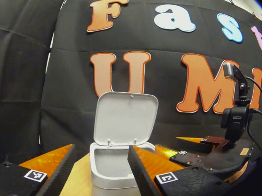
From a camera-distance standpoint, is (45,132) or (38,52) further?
(45,132)

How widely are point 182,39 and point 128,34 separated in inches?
12.87

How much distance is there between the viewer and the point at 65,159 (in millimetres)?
99

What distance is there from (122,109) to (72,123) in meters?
0.480

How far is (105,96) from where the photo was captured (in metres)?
0.387

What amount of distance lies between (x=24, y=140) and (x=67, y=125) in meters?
0.350

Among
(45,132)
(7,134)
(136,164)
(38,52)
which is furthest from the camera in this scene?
(45,132)

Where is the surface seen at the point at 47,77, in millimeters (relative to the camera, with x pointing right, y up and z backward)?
(-573, 153, -712)

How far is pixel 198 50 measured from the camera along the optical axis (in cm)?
58.1

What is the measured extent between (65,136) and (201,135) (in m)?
0.865

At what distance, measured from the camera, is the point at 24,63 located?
507 mm

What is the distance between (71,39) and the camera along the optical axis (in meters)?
0.703

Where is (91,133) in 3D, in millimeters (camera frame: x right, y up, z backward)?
(-233, -253, -721)

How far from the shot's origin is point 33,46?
551 millimetres

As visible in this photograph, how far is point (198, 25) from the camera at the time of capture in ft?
1.856

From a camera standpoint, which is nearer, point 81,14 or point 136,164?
point 136,164

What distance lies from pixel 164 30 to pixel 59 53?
710mm

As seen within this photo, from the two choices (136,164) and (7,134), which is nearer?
(136,164)

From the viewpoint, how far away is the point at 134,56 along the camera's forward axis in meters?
0.650

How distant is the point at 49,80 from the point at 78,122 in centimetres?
38.9

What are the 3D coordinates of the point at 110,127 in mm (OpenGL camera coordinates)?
(-67, -120, -421)

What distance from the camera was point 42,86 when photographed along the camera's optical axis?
701mm

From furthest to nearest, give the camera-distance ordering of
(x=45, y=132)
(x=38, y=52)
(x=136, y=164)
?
(x=45, y=132), (x=38, y=52), (x=136, y=164)
